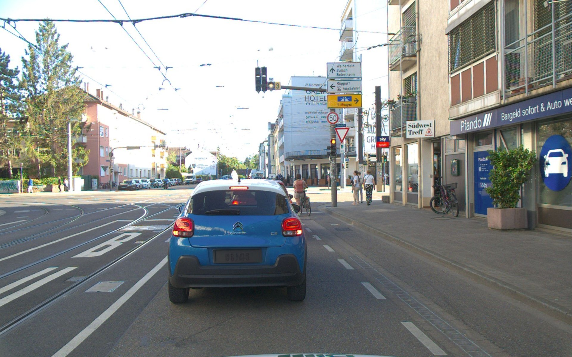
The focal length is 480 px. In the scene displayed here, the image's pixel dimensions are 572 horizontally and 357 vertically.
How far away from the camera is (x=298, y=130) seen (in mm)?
74009

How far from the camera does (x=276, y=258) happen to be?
18.1 ft

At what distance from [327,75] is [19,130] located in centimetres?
4523

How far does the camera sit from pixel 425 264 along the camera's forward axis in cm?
836

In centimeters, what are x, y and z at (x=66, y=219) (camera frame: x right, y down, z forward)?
(-850, 158, 1822)

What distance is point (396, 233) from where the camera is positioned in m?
11.8

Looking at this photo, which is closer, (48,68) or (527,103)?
(527,103)

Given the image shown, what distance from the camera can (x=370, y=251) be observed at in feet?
33.5

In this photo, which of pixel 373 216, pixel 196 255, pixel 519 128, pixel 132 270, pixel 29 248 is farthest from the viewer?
pixel 373 216

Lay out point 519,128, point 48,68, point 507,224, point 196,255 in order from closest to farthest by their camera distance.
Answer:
point 196,255 < point 507,224 < point 519,128 < point 48,68

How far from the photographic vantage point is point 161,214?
1946 cm

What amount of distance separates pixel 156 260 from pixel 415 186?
1673 cm

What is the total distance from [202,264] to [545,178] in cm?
903

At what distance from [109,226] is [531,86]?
12.4 m

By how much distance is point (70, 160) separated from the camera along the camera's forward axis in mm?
58771

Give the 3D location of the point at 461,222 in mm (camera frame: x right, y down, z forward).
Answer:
(4776, 1263, 13443)

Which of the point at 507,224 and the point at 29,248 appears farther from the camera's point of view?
the point at 507,224

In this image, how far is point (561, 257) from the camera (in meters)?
7.81

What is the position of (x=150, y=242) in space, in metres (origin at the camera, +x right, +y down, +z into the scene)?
(-3.37, 1.52, 11.54)

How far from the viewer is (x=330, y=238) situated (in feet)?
40.9

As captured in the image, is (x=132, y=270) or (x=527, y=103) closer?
(x=132, y=270)

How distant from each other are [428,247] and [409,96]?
1084cm

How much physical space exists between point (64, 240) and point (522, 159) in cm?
1125
